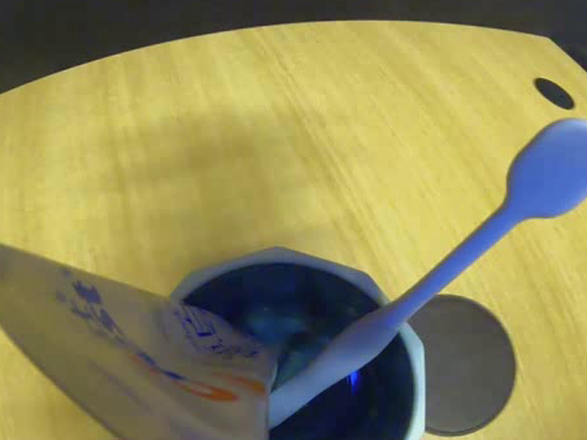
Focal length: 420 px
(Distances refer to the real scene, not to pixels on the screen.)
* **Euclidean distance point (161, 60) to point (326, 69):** 139 mm
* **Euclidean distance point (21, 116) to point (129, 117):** 107 mm
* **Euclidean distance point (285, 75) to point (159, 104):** 102 mm
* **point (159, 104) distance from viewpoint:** 300 mm
